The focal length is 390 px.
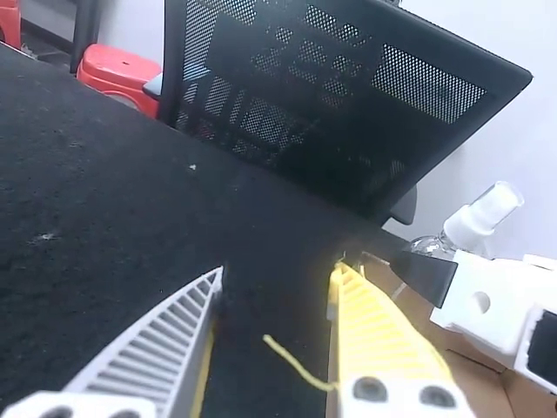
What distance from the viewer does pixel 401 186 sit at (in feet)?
1.964

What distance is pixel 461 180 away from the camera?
136.1 centimetres

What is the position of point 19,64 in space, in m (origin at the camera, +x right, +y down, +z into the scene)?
(-0.268, -0.150, 0.425)

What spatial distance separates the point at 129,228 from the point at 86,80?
1.249 metres

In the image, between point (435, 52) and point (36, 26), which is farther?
point (36, 26)

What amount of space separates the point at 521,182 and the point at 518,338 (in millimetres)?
1207

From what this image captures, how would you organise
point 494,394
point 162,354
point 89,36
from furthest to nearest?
point 89,36 > point 494,394 > point 162,354

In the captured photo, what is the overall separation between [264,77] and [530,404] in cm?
46.7

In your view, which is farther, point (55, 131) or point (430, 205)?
point (430, 205)

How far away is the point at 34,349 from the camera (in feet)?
0.668

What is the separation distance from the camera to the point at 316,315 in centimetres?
29.8

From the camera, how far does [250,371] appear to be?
9.46 inches

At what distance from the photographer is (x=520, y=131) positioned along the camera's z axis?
1203 mm

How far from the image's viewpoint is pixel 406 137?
53.6 centimetres

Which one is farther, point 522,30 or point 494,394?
point 522,30

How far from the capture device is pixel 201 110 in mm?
623

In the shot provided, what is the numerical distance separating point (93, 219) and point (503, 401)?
13.19 inches

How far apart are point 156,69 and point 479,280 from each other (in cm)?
152.3

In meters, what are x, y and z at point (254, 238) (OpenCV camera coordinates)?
(-0.012, 0.030, 0.345)

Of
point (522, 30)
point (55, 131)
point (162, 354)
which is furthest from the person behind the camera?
point (522, 30)

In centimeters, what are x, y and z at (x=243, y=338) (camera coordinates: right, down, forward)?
(-1.7, 8.7, 25.7)

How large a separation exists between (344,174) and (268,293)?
0.356 m

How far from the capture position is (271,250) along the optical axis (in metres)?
0.340
